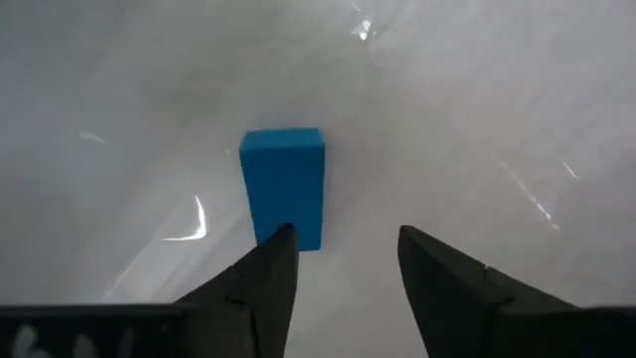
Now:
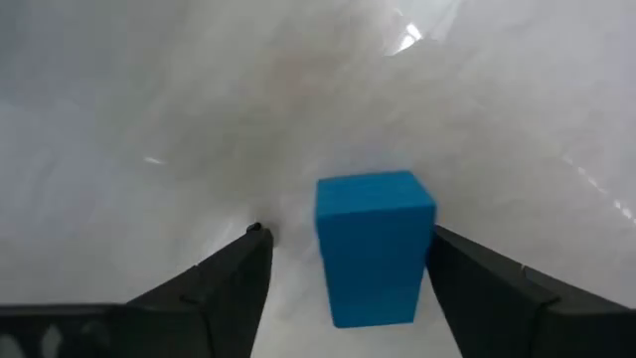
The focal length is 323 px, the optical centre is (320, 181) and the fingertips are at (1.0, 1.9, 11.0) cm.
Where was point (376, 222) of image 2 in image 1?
[287, 159]
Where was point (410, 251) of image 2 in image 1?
[311, 178]
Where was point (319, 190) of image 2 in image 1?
[244, 137]
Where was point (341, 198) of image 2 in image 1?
[261, 140]
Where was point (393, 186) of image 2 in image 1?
[300, 135]
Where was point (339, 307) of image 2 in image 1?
[259, 223]
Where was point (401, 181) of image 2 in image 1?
[308, 133]
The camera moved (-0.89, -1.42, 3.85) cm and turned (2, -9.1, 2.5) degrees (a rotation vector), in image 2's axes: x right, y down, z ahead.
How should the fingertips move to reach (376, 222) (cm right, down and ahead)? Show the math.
In image 1: (287, 159)
Lens distortion: small
Without the rotation = (287, 159) rotated by (-2, 9.1, -2.5) degrees = (338, 171)
Parallax in y = 171 - 222 = -51 px
Pixels from centre = 171 - 181 = -10 px
Depth = (focal length × move down - pixels from centre × move ahead) / parallax = (323 × (-1.42) - (-10) × 3.85) / (-51) = (-458.66 - (-38.5)) / (-51) = -420.16 / (-51) = 8.2 cm
Right of the camera = (x - centre x) × depth / focal length = (376 - 320) × 8.2 / 323 = 1.4 cm
Down from the camera = (y - centre y) × depth / focal length = (222 - 181) × 8.2 / 323 = 1.0 cm
From the fingertips = (right, down, depth) - fingertips = (1.4, 1.0, 8.2) - (1.0, 1.9, 11.0) = (0.4, -0.9, -2.8) cm
Between the fingers? maybe
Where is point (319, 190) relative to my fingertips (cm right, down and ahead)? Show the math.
In image 1: (244, 137)
Lens distortion: small
Without the rotation = (244, 137) rotated by (-2, 9.1, -2.5) degrees = (295, 152)
Parallax in y = 152 - 190 = -38 px
Pixels from centre = 152 - 181 = -29 px
Depth = (focal length × move down - pixels from centre × move ahead) / parallax = (323 × (-1.42) - (-29) × 3.85) / (-38) = (-458.66 - (-111.65)) / (-38) = -347.01 / (-38) = 9.1 cm
Right of the camera = (x - centre x) × depth / focal length = (319 - 320) × 9.1 / 323 = 0.0 cm
Down from the camera = (y - centre y) × depth / focal length = (190 - 181) × 9.1 / 323 = 0.3 cm
From the fingertips = (right, down, depth) - fingertips = (0.0, 0.3, 9.1) - (1.0, 1.9, 11.0) = (-1.0, -1.6, -1.9) cm
Between the fingers? no
